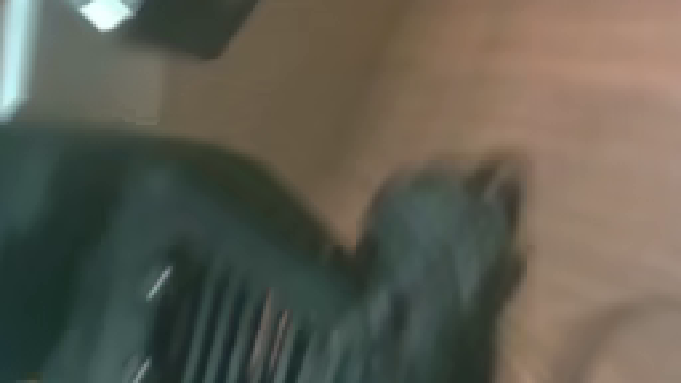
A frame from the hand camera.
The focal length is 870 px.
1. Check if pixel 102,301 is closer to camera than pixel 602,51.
Yes
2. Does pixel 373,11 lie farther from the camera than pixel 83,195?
Yes
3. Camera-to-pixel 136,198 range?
Maybe 6.7 inches.
